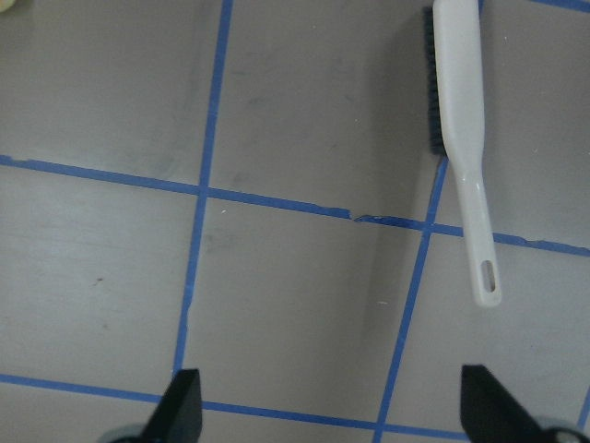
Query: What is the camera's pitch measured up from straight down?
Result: about 11°
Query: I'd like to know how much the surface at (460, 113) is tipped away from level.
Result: about 1°
